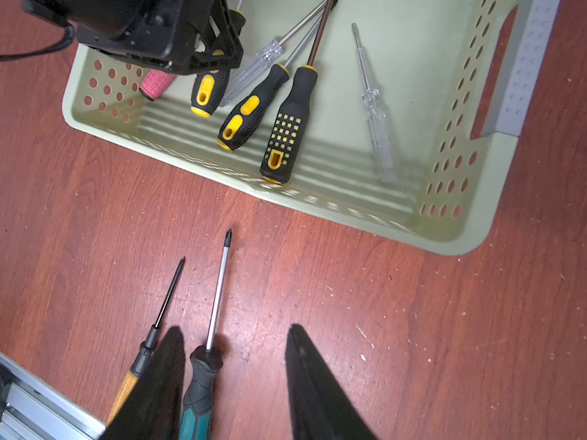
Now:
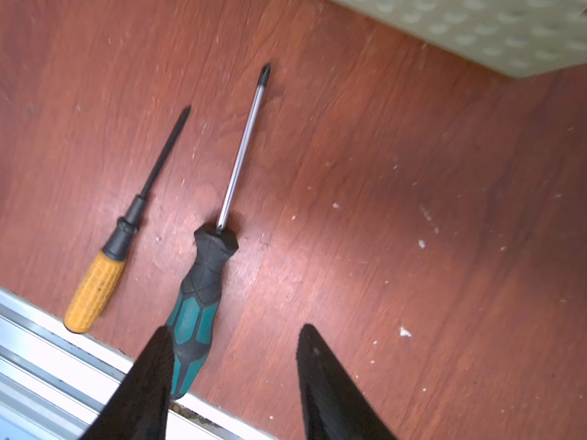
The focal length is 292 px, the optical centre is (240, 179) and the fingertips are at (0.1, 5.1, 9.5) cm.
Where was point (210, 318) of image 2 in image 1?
[204, 425]
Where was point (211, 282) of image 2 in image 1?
[203, 395]
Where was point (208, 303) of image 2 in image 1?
[201, 413]
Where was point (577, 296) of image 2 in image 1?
[504, 403]
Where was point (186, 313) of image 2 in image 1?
[186, 422]
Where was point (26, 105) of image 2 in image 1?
[83, 262]
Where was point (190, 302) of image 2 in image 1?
[188, 413]
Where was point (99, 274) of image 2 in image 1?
[128, 388]
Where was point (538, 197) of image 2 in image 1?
[448, 316]
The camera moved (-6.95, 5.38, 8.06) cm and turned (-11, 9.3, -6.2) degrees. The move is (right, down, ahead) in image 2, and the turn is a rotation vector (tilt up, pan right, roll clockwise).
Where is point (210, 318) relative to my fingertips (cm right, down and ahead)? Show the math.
In image 1: (204, 425)
Lens distortion: small
Without the rotation = (204, 425) rotated by (11, -9.3, 6.2) degrees = (141, 342)
Shift in x = 141 - 210 = -69 px
Pixels from centre = 141 - 240 = -99 px
Depth = (focal length × move right - pixels from centre × move ahead) / shift = (292 × (-6.95) - (-99) × 8.06) / (-69) = (-2029.4 - (-797.94)) / (-69) = -1231.46 / (-69) = 17.8 cm
Right of the camera ≈ -1.9 cm
Down from the camera ≈ 7.9 cm
Offset = (right, down, depth) - fingertips = (-1.9, 7.9, 17.8) - (0.1, 5.1, 9.5) = (-2.0, 2.8, 8.3) cm
Would closing now pinch that exact spot? no
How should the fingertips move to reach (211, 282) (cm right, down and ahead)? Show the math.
In image 1: (203, 395)
Lens distortion: small
Without the rotation = (203, 395) rotated by (11, -9.3, 6.2) degrees = (141, 317)
Shift in x = 141 - 211 = -70 px
Pixels from centre = 141 - 240 = -99 px
Depth = (focal length × move right - pixels from centre × move ahead) / shift = (292 × (-6.95) - (-99) × 8.06) / (-70) = (-2029.4 - (-797.94)) / (-70) = -1231.46 / (-70) = 17.6 cm
Right of the camera ≈ -1.8 cm
Down from the camera ≈ 5.8 cm
Offset = (right, down, depth) - fingertips = (-1.8, 5.8, 17.6) - (0.1, 5.1, 9.5) = (-1.9, 0.7, 8.1) cm
Would closing now pinch that exact spot? no
